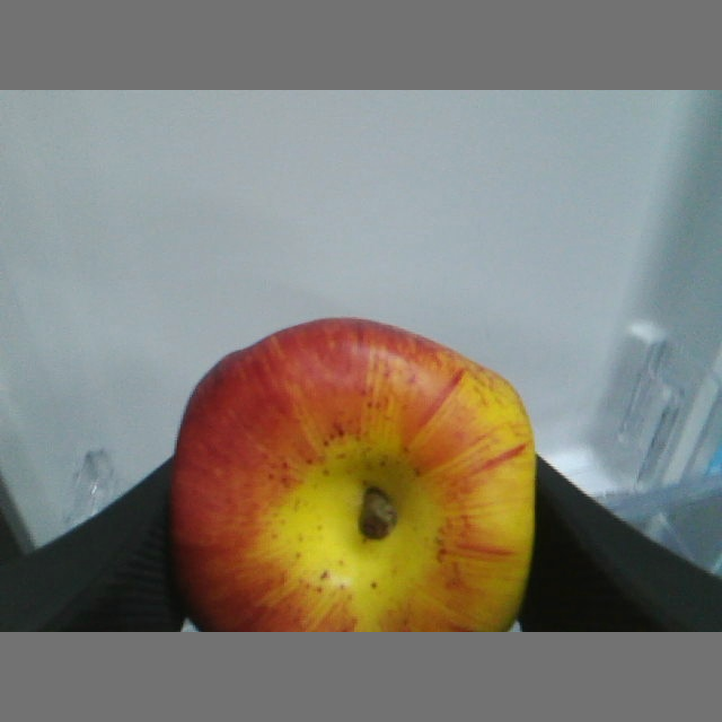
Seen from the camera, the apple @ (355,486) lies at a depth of 93 mm.
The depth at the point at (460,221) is 244 mm.
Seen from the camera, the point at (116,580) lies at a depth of 67 mm.
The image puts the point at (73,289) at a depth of 196 mm.
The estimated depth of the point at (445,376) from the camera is 92 mm.
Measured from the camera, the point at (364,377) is 90 mm away.
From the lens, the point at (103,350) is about 209 mm away.
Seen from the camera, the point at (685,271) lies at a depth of 268 mm.
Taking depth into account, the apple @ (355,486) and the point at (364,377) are 19 mm apart.
